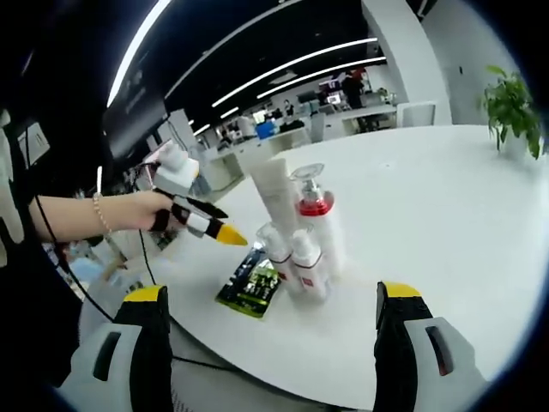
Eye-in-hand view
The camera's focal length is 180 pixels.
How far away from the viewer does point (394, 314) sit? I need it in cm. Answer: 6 cm
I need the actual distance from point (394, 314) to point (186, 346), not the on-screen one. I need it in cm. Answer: 32 cm
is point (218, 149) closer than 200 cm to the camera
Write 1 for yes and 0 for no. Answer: 0
